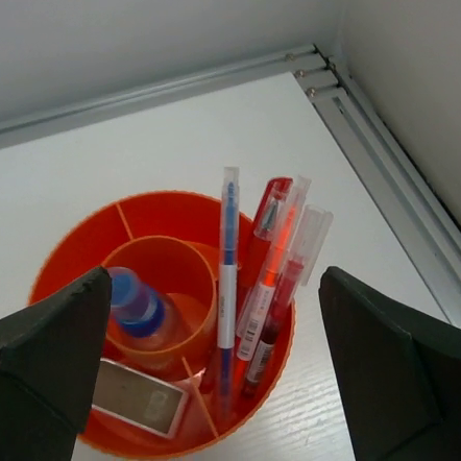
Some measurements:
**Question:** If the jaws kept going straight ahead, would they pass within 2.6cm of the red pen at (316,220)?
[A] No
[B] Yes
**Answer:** [A]

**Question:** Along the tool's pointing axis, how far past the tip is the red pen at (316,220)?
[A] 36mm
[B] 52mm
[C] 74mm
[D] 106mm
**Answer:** [B]

